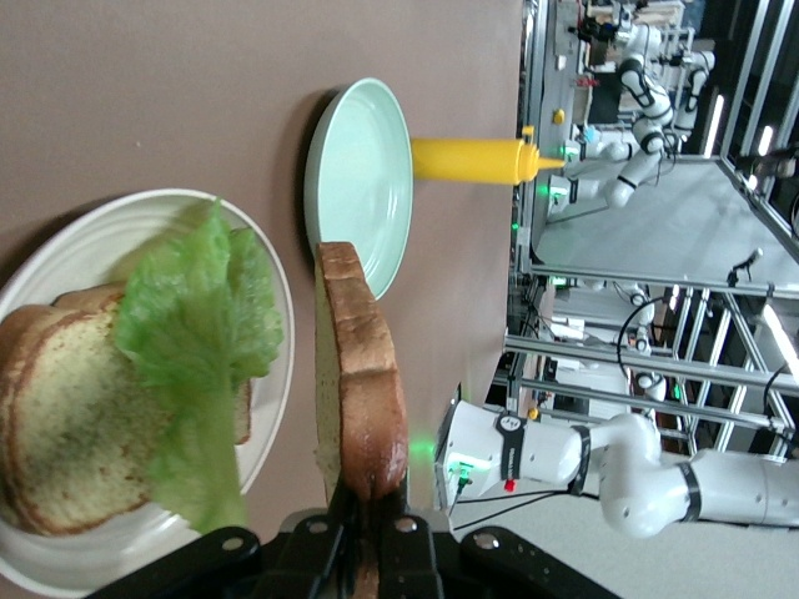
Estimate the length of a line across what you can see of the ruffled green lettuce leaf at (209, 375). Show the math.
True size: about 16.1 cm
Opposite edges: (172, 221), (244, 518)
Apparent size = sqrt((244 - 172)^2 + (518 - 221)^2) = 306 px
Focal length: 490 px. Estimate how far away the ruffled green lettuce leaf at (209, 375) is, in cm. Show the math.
Depth = focal length * true size / apparent size = 490 * 16.1 / 306 = 25.8 cm
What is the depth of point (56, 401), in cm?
20.0
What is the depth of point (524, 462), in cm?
93.3
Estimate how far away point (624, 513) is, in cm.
81.7
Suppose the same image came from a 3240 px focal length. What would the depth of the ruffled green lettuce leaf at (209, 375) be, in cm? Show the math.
Depth = focal length * true size / apparent size = 3240 * 16.1 / 306 = 170.5 cm
